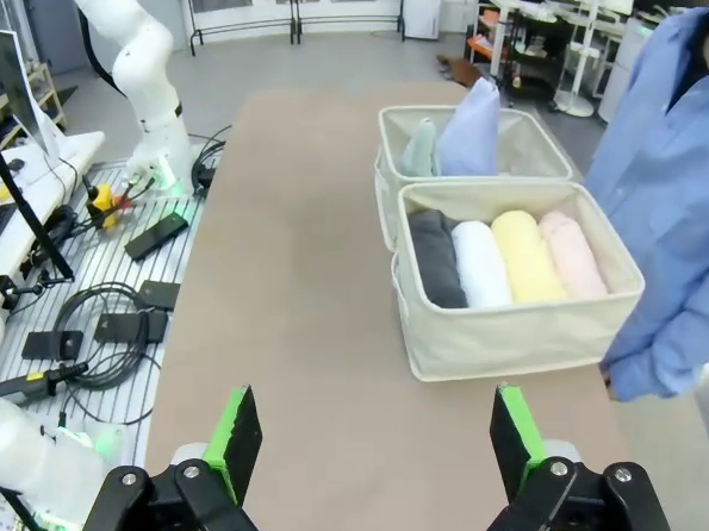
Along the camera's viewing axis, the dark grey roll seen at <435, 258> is 54 cm out.
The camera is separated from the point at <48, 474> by 41 cm.
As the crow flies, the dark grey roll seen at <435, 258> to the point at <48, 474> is 58 cm.
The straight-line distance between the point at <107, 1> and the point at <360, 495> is 95 cm.
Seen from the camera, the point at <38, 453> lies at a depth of 40 cm.
